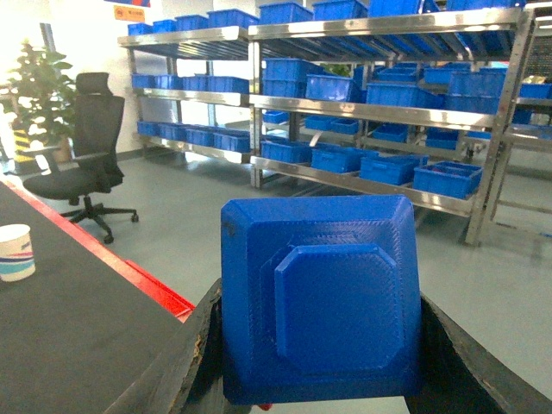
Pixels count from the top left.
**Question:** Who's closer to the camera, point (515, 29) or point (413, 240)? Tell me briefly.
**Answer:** Point (413, 240) is nearer the lens.

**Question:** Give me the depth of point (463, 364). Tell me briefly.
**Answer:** 64 millimetres.

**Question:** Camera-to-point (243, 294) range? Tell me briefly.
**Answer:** 73 millimetres, roughly.

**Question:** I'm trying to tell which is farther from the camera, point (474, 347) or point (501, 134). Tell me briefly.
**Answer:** Farther: point (501, 134)

